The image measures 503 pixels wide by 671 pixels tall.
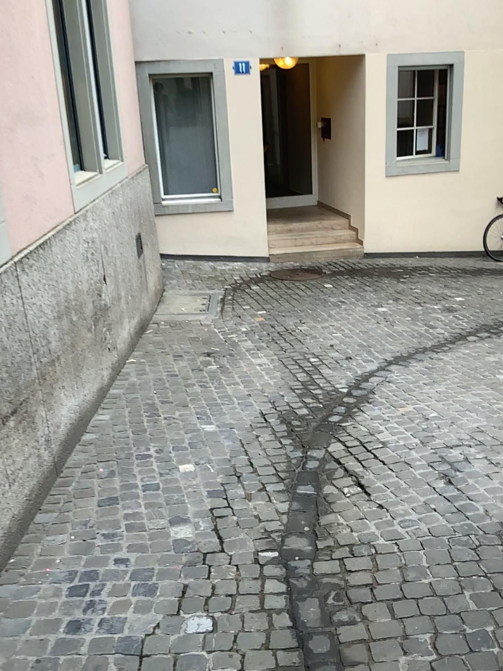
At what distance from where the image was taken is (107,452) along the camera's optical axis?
4067 mm

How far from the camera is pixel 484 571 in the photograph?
2733mm

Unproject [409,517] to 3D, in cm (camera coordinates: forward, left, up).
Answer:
(322, -71, -82)

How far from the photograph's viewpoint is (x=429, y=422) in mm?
4342

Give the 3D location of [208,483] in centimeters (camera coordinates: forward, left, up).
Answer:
(370, 22, -76)

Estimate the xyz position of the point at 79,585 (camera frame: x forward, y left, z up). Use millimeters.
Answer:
(2801, 663, -966)

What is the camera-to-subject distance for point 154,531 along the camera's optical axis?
127 inches

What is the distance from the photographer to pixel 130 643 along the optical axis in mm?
2462

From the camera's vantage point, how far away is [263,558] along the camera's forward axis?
9.80 feet

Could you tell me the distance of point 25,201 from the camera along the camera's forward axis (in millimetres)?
3665

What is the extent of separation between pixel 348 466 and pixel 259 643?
150 cm

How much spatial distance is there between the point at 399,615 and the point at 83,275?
9.66 ft

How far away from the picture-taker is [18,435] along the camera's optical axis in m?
3.15

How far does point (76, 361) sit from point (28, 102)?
4.71ft

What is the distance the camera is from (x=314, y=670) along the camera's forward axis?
2.30 metres

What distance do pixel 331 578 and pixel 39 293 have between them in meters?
1.98
